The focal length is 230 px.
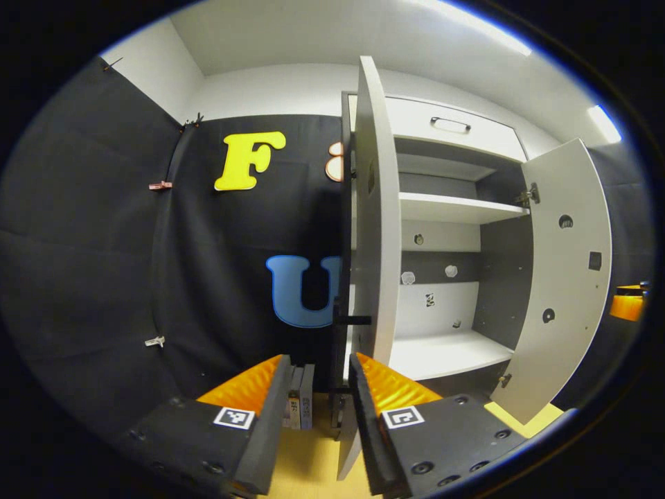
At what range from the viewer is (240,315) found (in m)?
0.79

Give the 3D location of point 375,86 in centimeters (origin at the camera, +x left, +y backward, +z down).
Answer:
(-4.6, -16.7, -18.8)

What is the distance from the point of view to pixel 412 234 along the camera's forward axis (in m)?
0.72

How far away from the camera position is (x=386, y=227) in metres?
0.16

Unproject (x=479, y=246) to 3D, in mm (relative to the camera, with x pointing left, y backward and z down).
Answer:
(-553, -716, -16)

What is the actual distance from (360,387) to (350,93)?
62.6cm

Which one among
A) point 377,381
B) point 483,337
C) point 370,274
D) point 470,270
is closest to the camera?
point 377,381

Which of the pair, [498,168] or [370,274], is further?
[498,168]

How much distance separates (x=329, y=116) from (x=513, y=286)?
3.476 feet

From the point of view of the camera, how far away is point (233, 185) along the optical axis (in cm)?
78.4

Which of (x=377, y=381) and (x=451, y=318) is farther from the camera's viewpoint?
(x=451, y=318)

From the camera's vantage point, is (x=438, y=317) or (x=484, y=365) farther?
(x=438, y=317)

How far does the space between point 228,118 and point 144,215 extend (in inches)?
24.72

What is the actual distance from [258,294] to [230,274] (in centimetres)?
13.8

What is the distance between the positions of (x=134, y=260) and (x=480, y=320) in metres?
1.26

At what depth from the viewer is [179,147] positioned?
2.372 ft

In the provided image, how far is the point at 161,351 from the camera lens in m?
0.60

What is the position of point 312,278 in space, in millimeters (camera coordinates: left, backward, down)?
(75, -814, 119)

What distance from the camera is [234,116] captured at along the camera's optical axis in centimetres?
83.2

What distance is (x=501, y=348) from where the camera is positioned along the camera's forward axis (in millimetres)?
476

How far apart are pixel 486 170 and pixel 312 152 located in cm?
66.6

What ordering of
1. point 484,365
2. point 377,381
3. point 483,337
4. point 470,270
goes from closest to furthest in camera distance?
point 377,381
point 484,365
point 483,337
point 470,270

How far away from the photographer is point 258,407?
0.07 metres
